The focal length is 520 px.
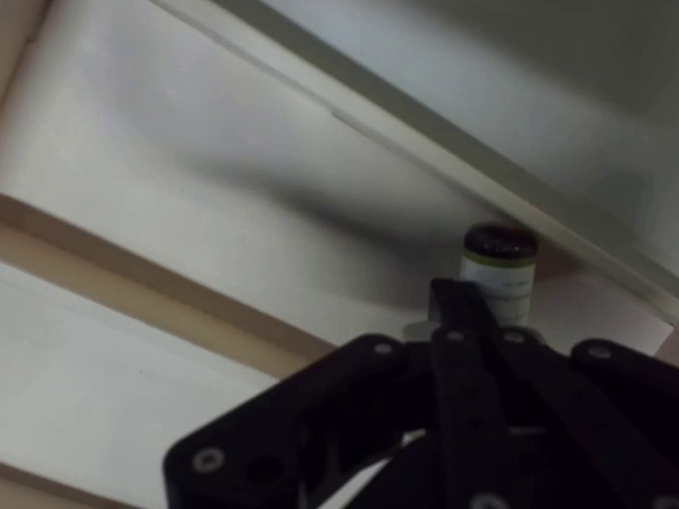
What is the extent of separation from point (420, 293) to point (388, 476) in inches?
4.35

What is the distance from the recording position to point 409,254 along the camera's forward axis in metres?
0.186

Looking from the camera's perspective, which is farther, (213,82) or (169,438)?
(169,438)

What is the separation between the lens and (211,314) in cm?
18.1

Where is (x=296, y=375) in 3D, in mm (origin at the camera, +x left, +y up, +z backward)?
(9, -26, -111)

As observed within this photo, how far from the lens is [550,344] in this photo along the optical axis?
0.204 m

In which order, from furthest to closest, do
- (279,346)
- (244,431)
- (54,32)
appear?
1. (279,346)
2. (54,32)
3. (244,431)

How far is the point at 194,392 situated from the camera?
19.2cm

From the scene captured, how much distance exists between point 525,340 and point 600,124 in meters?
0.097

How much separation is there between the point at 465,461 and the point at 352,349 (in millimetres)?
48

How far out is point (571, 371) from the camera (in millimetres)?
104

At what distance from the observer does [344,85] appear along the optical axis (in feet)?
0.504

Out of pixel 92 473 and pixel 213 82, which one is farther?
pixel 92 473

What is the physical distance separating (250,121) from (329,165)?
1.14 inches

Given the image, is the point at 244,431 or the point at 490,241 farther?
the point at 490,241

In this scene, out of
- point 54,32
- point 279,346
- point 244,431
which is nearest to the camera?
point 244,431

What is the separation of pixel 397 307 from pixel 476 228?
4.1 centimetres

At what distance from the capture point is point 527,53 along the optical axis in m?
0.168

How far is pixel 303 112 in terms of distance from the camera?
0.543 feet

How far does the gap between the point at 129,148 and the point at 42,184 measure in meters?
0.029

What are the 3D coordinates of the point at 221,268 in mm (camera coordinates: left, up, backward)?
(41, -5, -181)

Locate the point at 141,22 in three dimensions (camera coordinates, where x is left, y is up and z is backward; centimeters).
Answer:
(5.6, 6.6, -15.2)

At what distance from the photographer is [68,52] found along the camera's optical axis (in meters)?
0.153
